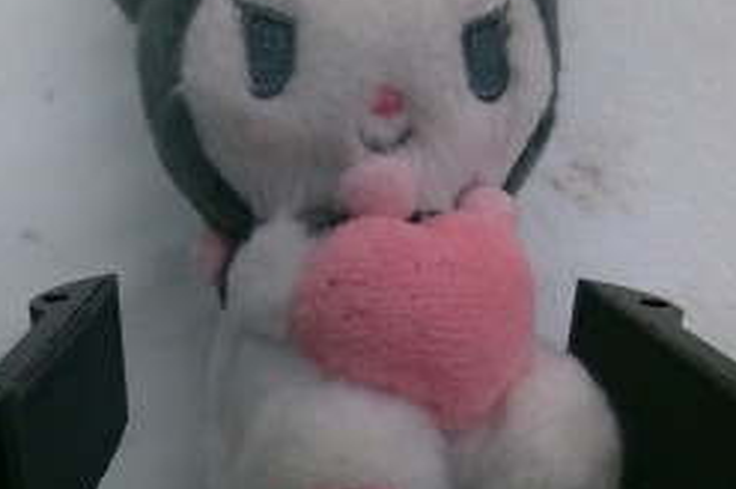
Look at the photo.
[INFO] the pink heart located at 412,305 z-depth: 69 mm
[INFO] the pink heart located at 412,305 aperture needed: 26 mm
[INFO] distance from the plush charm located at 347,46 to the pink heart located at 412,305: 34 mm
[INFO] viewer distance to the plush charm located at 347,46: 79 mm
